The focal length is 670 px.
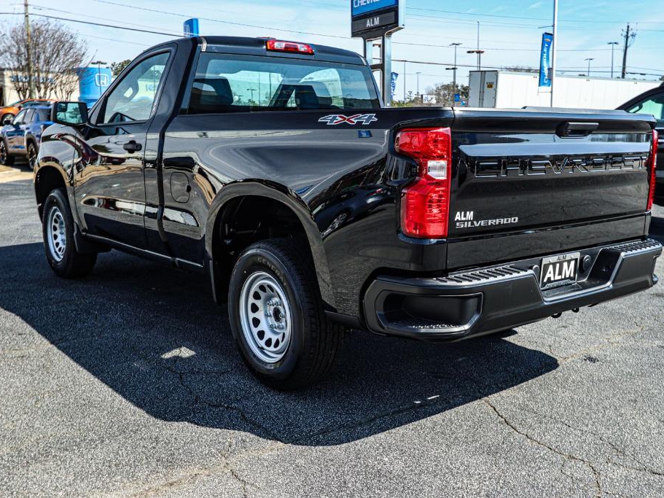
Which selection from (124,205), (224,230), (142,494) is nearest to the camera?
(142,494)

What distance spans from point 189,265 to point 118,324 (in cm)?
85

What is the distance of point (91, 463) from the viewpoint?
9.42 ft

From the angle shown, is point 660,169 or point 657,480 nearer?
point 657,480

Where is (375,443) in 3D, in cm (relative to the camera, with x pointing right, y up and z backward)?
(20, -89, -307)

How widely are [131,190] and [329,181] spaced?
213cm

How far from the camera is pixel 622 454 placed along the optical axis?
2974 millimetres

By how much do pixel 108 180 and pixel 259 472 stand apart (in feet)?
9.74

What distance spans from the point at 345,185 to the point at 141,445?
1492mm

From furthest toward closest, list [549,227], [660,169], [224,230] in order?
[660,169]
[224,230]
[549,227]

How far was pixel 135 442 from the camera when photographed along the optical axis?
3054 mm

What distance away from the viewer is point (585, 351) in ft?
14.2

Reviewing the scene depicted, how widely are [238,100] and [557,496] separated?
3126 mm

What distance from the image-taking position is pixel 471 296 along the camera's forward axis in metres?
2.85

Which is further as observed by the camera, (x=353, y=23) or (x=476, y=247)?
(x=353, y=23)

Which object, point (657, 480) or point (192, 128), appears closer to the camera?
point (657, 480)

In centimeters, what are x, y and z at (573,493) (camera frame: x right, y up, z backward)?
(96, -97, -265)

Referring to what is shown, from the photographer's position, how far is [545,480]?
9.02 ft

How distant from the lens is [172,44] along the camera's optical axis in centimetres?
461

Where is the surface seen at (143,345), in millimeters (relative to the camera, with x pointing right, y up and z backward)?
(-1216, -620, -4348)

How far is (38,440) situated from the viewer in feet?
10.1

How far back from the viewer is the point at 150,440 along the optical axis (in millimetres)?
3086

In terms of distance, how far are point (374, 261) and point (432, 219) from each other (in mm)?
336
